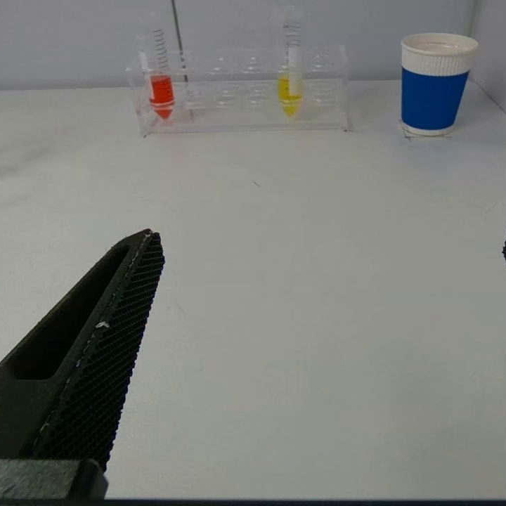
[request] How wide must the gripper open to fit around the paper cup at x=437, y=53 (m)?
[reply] Approx. 0.063 m
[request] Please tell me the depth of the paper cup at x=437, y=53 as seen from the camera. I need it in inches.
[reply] Approx. 17.4 in
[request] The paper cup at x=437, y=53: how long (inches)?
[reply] Approx. 4.2 in
